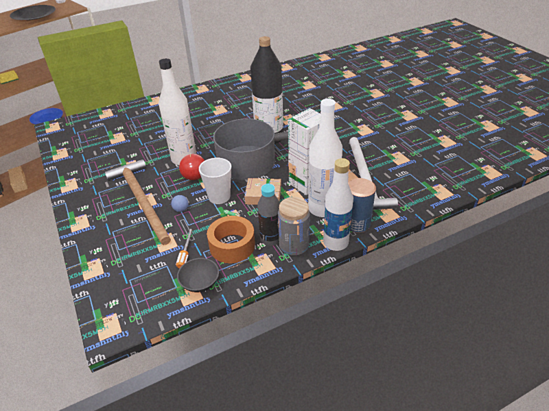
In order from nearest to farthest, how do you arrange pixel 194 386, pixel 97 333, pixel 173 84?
pixel 194 386 → pixel 97 333 → pixel 173 84

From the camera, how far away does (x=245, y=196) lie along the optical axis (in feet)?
3.90

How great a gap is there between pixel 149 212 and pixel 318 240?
16.73 inches

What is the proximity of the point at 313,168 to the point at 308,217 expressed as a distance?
0.13 metres

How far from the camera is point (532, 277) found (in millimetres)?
973

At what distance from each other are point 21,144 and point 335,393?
2.29 m

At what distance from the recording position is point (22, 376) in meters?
1.79

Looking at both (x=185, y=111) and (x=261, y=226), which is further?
(x=185, y=111)

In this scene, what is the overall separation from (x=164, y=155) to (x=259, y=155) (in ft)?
1.06

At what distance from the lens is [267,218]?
103.7 centimetres

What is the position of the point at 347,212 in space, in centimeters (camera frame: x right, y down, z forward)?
(15.8, 1.6, 100.3)

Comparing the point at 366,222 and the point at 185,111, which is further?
the point at 185,111

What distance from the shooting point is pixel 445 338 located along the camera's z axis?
94.5cm

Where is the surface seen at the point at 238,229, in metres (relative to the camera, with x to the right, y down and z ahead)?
(-0.086, 0.057, 1.110)

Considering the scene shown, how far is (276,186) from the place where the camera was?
1213 mm

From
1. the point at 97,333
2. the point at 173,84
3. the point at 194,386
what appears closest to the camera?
the point at 194,386

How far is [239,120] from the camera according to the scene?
1346 millimetres

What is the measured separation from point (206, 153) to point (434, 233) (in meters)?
1.38

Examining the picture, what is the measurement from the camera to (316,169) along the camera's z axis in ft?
3.52

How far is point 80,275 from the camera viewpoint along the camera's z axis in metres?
1.04

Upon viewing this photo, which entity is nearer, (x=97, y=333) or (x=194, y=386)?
(x=194, y=386)

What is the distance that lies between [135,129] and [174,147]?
27.2cm

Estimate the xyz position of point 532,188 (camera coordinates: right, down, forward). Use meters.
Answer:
(1.404, -0.095, 2.523)
